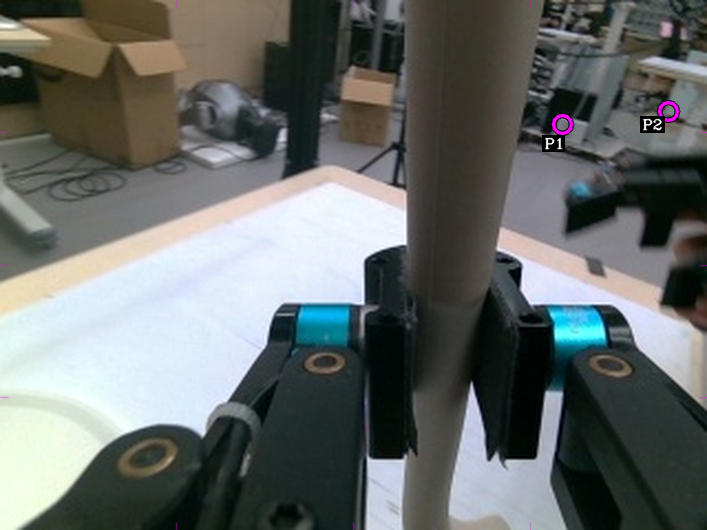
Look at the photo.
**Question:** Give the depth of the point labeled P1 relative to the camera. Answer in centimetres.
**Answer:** 315.2

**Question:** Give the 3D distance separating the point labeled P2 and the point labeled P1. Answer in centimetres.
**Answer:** 187.1

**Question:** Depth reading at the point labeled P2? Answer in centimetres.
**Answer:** 418.6

